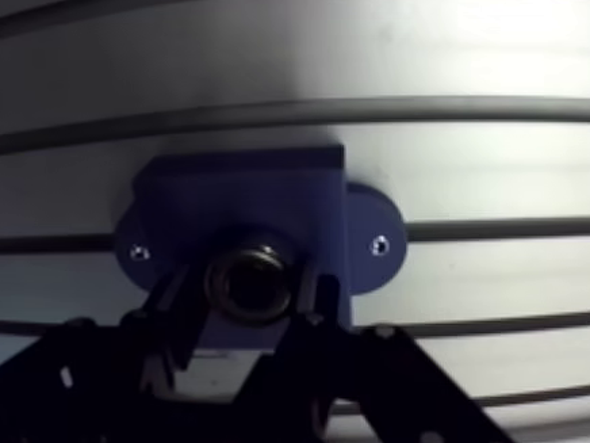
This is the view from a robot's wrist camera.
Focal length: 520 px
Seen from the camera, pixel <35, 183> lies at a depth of 20.9 cm.
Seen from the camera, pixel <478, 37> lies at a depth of 16.6 cm.
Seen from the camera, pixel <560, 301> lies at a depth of 21.0 cm.
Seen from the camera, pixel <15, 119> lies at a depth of 19.6 cm.
